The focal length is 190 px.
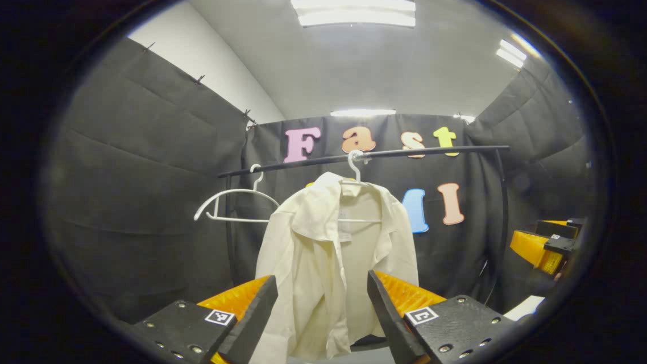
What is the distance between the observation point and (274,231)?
1.082 feet

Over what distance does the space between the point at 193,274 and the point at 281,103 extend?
120.80 inches

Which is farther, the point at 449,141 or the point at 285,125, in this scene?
the point at 285,125

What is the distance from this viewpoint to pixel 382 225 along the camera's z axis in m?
0.430

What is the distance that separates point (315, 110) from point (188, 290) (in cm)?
325.4

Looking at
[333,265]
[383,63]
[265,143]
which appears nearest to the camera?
[333,265]

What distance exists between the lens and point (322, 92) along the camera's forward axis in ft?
8.483

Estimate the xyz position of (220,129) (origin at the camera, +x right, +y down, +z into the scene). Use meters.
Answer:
(-0.770, -0.456, 1.162)

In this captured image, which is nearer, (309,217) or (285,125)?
(309,217)

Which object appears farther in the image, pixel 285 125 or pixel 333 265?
pixel 285 125

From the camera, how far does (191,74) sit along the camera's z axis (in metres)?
0.906

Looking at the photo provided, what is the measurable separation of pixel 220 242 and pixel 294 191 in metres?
0.632

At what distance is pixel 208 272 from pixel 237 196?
0.641 meters

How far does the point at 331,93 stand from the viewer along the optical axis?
8.571ft

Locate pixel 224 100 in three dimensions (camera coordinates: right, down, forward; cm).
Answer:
(-82.7, -79.0, 122.8)

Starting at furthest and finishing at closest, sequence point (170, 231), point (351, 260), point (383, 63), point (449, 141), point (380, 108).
point (380, 108) > point (383, 63) > point (449, 141) > point (170, 231) > point (351, 260)

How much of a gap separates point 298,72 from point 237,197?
2148mm

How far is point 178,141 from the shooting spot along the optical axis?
2.569ft

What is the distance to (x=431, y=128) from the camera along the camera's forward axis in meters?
1.108

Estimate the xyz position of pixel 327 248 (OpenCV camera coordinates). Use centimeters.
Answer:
(0.8, 14.9, 33.9)

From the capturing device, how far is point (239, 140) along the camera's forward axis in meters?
1.362

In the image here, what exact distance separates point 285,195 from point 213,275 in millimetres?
778

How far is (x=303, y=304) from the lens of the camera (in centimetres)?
30.4
